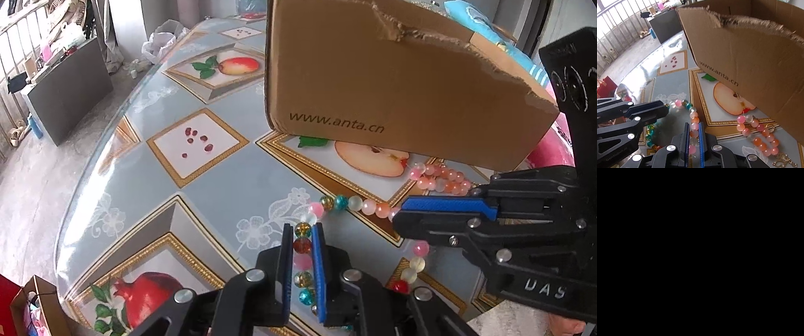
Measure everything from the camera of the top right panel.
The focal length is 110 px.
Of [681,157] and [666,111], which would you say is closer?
[681,157]

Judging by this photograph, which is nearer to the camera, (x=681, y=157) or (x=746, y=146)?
(x=681, y=157)

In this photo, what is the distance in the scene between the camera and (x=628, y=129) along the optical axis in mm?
70

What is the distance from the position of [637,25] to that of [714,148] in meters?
2.452

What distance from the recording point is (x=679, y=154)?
6.7cm

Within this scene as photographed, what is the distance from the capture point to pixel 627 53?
1.628 m

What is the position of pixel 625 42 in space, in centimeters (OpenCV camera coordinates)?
(-141.6, -87.2, 174.9)

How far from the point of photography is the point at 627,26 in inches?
64.35

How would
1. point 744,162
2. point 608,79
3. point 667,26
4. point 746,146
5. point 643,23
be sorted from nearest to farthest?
point 744,162 < point 746,146 < point 608,79 < point 667,26 < point 643,23

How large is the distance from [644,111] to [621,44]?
7.530 ft

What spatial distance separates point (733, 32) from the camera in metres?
0.089

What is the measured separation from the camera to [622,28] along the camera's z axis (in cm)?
157.9

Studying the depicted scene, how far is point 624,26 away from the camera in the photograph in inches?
62.79

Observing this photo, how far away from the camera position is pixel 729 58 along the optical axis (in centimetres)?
11.1

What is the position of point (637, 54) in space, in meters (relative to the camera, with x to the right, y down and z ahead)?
(-0.902, -0.461, 1.435)

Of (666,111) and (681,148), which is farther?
(666,111)

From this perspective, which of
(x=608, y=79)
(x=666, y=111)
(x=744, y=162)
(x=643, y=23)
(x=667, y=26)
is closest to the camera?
(x=744, y=162)

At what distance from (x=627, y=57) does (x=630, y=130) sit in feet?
6.227

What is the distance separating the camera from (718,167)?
58 millimetres

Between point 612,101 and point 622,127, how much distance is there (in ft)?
0.177

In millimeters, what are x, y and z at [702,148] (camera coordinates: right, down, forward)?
(2, 47, 74)

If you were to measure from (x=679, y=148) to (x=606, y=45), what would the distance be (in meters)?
2.315

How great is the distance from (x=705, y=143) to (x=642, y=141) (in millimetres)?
90
